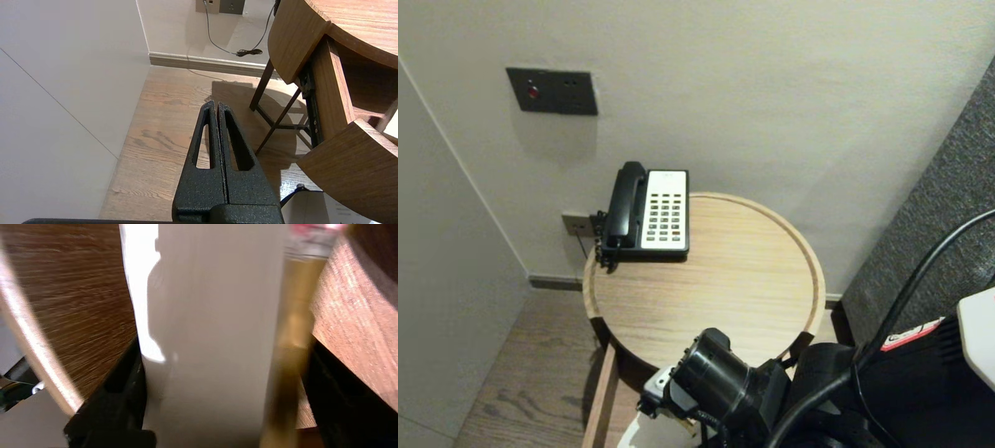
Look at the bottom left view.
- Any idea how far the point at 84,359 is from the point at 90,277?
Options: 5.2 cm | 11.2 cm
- 5.2 cm
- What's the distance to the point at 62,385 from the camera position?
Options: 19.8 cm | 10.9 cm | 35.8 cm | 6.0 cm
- 10.9 cm
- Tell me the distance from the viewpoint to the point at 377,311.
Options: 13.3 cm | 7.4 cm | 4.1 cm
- 13.3 cm
